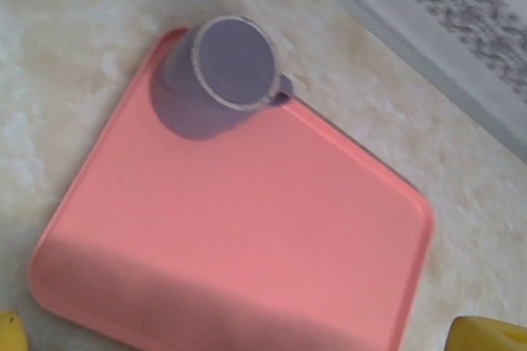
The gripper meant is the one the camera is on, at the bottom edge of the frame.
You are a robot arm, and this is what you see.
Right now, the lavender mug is 23.8 cm from the gripper tips.
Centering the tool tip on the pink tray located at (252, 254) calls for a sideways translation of 1.7 cm right.
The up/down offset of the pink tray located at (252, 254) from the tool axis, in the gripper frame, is 16.7 cm down.
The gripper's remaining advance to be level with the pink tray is 26.0 cm.
